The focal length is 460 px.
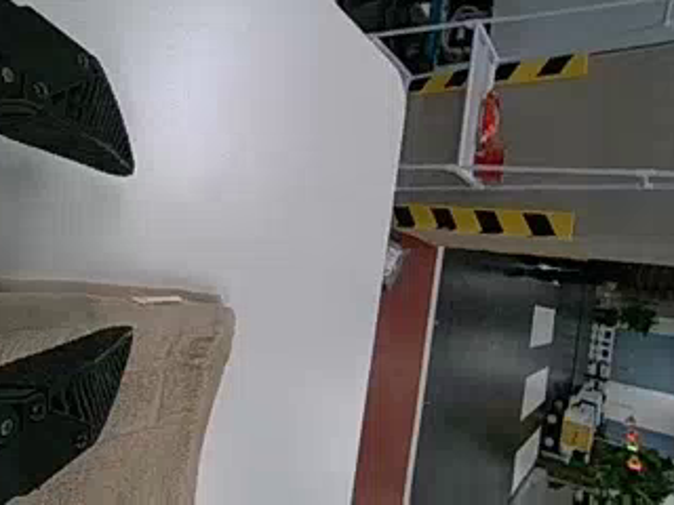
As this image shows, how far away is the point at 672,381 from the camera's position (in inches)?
487.72

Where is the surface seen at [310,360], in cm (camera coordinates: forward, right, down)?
(37.4, -2.2, 8.9)

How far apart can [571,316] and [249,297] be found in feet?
34.09

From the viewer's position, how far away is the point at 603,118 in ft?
5.72

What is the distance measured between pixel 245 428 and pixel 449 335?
3147 millimetres

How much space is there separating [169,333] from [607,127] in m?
1.90

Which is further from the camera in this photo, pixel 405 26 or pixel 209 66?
pixel 405 26

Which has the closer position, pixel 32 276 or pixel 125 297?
pixel 32 276

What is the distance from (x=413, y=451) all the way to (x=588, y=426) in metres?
5.80

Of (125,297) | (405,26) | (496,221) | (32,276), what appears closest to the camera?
(32,276)

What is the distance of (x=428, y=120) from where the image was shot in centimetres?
209.3

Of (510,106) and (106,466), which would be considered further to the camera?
(510,106)

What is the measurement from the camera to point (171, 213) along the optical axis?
0.810 ft

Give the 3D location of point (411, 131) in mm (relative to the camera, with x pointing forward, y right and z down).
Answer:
(2129, 338, -557)

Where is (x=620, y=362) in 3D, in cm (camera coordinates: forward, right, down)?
(1303.1, 765.9, 300.8)

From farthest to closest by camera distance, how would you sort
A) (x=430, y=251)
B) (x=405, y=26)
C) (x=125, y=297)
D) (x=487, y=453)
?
(x=487, y=453) → (x=430, y=251) → (x=405, y=26) → (x=125, y=297)

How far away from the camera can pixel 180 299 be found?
0.815 ft

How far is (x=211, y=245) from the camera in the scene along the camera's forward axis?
0.897 feet

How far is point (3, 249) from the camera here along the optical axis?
17.8 centimetres

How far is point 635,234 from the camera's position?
1660mm

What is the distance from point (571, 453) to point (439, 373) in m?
5.77

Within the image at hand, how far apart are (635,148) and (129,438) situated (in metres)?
1.91

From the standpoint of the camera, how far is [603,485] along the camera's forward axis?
23.756 feet
